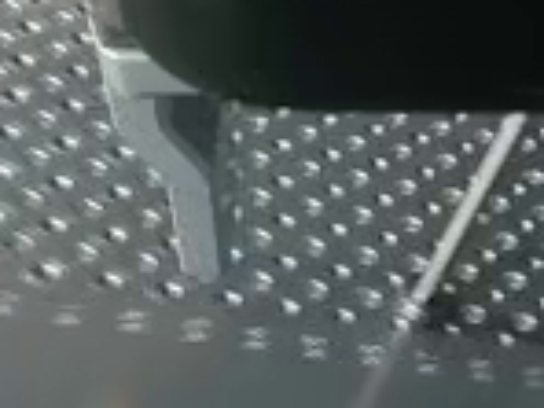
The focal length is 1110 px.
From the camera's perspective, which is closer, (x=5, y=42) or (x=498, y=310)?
(x=498, y=310)

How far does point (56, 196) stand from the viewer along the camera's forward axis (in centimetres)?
38.7

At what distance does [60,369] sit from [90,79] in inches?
5.28

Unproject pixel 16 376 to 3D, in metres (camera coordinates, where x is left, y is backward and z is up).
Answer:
(0.075, -0.335, -0.051)

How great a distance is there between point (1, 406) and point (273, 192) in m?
0.133

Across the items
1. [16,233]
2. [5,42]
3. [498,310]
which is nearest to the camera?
[16,233]

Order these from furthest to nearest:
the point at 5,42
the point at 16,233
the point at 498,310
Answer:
the point at 5,42 → the point at 498,310 → the point at 16,233

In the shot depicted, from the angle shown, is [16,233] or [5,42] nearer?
[16,233]

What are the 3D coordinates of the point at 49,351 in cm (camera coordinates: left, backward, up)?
(6.7, -34.3, -4.4)

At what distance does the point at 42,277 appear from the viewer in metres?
0.365

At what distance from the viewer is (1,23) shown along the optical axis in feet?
1.445

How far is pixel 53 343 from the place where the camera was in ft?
1.136

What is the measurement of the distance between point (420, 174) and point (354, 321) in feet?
0.285

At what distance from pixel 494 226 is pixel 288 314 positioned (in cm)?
10.4

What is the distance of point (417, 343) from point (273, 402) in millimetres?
60

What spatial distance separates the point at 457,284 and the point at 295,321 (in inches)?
2.69

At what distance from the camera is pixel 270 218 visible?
405 millimetres

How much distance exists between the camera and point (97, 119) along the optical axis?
0.419m

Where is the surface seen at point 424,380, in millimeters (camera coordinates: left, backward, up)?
(-51, -373, -59)

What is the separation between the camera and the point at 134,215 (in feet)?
1.283

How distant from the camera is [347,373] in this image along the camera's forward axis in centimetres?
36.6

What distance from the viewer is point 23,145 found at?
39.9 cm
